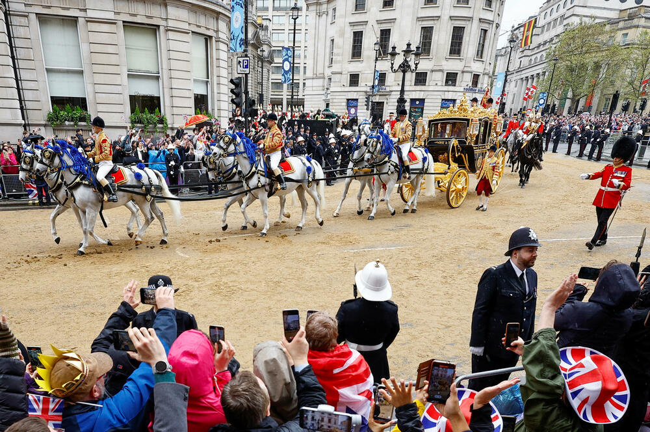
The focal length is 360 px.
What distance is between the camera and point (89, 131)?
16250mm

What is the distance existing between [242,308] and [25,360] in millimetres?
3002

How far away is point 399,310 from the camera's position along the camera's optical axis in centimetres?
557

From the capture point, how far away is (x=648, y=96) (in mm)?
46062

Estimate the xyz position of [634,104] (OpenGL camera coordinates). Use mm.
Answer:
(47378, 17088, -54594)

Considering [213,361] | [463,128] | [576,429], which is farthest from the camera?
[463,128]

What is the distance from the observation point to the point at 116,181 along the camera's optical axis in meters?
8.06

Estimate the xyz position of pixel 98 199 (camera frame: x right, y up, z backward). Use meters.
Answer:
(-5.05, 0.37, -7.95)

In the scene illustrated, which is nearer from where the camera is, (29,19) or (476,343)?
(476,343)

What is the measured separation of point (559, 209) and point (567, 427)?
38.8 ft

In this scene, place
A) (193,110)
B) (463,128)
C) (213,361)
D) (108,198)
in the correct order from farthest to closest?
(193,110) → (463,128) → (108,198) → (213,361)

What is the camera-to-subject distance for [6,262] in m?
7.33

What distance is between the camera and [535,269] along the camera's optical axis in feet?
23.2

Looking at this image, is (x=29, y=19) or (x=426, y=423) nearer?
(x=426, y=423)

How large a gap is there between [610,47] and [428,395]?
63889mm

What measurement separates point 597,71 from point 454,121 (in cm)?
5095

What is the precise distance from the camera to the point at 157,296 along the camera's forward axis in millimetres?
2650

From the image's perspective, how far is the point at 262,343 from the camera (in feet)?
7.29

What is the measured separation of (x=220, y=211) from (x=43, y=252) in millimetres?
4878

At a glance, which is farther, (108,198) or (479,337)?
(108,198)

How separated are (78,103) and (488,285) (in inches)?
735

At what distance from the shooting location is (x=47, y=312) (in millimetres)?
5445

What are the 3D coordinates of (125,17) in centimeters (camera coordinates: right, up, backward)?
(-864, 859, -1540)
